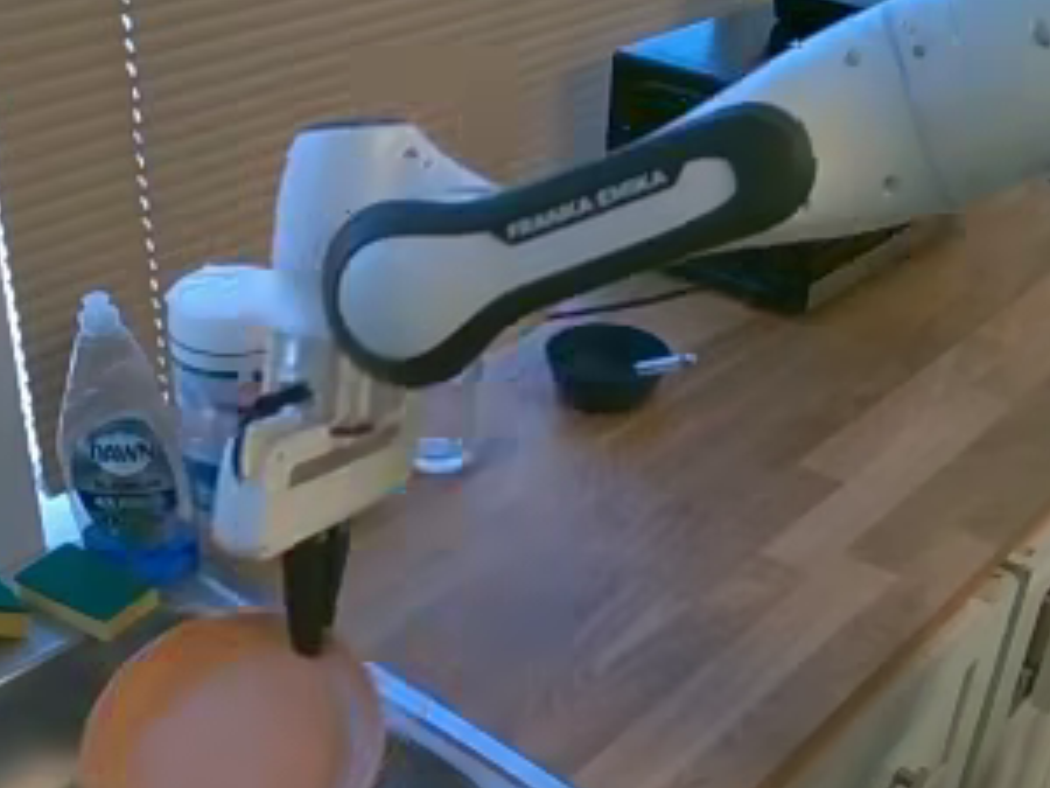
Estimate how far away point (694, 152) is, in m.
0.682
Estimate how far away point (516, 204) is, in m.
0.713
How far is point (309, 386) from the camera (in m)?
0.863
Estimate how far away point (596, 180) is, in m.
0.698
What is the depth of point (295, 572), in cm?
93.3
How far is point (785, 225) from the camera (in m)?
0.696
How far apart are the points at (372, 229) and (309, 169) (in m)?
0.112
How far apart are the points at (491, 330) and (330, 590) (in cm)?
28.0
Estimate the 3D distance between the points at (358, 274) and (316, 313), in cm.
11.6
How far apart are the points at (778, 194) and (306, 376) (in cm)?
30.9
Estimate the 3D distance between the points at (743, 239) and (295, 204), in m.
0.274
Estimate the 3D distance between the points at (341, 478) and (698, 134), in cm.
33.1
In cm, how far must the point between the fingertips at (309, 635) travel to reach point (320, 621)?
2.2
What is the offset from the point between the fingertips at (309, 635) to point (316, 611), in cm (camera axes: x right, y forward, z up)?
0.5, -2.2, 1.9
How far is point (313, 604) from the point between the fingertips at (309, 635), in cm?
3.3
